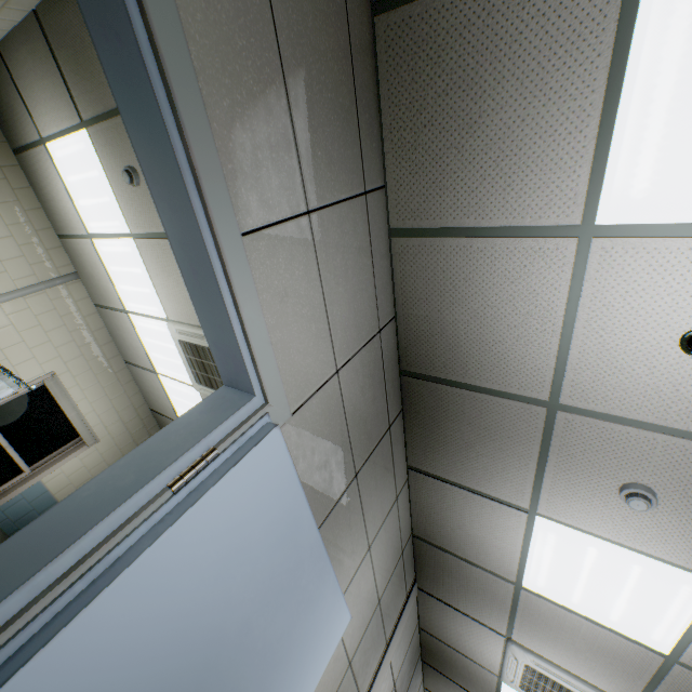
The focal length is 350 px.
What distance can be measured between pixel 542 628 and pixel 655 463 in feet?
7.48

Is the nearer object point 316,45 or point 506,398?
point 316,45

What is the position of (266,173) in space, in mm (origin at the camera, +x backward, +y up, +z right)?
(-1248, 622, -287)

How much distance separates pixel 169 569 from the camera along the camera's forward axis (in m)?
1.04

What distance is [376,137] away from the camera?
71.4 inches

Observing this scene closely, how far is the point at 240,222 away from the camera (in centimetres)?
119

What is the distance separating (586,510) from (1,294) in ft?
21.2

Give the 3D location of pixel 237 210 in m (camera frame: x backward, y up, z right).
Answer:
(-1.17, 0.46, -0.37)

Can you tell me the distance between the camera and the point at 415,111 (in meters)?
1.69

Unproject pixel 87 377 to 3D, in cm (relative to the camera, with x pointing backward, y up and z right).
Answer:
(-529, -49, -396)

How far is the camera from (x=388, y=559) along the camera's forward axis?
121 inches

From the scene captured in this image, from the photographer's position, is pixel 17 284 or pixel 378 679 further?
pixel 17 284

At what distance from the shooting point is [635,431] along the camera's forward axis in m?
1.86

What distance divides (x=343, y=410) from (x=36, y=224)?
514 centimetres

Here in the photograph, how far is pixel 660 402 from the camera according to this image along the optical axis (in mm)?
1725

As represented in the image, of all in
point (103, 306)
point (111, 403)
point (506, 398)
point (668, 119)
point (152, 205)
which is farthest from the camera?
point (111, 403)

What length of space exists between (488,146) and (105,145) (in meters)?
3.37

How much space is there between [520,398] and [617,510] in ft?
3.01

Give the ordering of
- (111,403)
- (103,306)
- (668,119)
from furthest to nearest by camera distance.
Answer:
1. (111,403)
2. (103,306)
3. (668,119)

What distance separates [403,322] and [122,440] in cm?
577

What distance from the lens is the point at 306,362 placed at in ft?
5.33

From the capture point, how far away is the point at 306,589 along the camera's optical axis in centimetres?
162

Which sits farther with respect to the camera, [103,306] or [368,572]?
[103,306]
